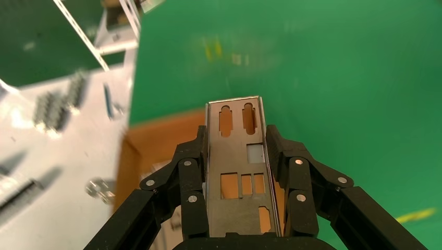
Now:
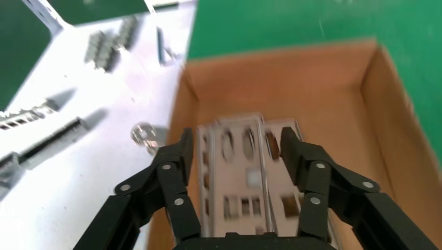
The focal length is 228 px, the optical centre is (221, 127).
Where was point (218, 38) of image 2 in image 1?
[154, 99]
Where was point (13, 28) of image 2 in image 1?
out of view
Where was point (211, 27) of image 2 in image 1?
[148, 89]
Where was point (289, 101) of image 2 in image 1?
hidden
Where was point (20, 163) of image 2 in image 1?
out of view
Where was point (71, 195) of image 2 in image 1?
out of view
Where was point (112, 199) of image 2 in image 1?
on the gripper
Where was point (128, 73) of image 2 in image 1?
[79, 130]
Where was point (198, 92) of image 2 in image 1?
[139, 149]
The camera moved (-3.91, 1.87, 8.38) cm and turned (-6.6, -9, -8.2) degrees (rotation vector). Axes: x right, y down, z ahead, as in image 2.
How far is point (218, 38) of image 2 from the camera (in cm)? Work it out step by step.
In image 1: (154, 99)
Lens distortion: small
Corrected for the turn = (154, 99) rotated by (6.6, 9, 8.2) degrees = (197, 66)
Shift in y = 66 - 38 = 28 px
Pixels from centre = 66 - 127 = -61 px
Depth = (focal length × move down - pixels from centre × move ahead) / shift = (228 × 1.87 - (-61) × 8.38) / 28 = (426.36 - (-511.18)) / 28 = 937.54 / 28 = 33.5 cm
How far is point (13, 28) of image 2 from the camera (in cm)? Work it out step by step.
In image 1: out of view, so can't triangulate
Estimated depth ≈ 57.7 cm
